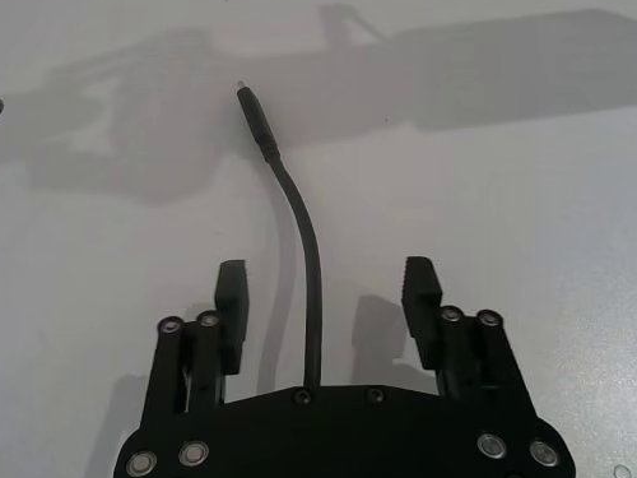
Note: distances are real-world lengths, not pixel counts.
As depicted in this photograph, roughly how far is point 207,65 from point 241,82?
21mm

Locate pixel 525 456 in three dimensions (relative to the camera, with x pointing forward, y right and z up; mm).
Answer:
(97, 40, -42)

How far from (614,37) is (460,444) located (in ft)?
0.748

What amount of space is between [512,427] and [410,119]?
5.89 inches

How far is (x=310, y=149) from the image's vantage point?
0.706 ft

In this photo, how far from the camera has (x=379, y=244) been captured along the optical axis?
0.191 meters

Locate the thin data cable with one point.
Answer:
[312, 286]

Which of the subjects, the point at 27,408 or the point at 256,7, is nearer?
the point at 27,408

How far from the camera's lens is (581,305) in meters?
0.176

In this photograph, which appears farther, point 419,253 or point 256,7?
point 256,7

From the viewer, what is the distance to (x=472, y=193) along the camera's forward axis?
0.201m

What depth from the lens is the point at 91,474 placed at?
154mm

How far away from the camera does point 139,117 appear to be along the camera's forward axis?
0.228m

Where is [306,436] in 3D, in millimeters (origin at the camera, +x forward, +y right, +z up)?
(100, -2, -39)

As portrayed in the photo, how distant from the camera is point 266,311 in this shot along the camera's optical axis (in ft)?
0.588

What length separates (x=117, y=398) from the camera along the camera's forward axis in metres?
0.165

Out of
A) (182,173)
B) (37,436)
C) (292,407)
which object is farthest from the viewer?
(182,173)

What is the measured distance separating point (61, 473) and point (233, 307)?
76mm
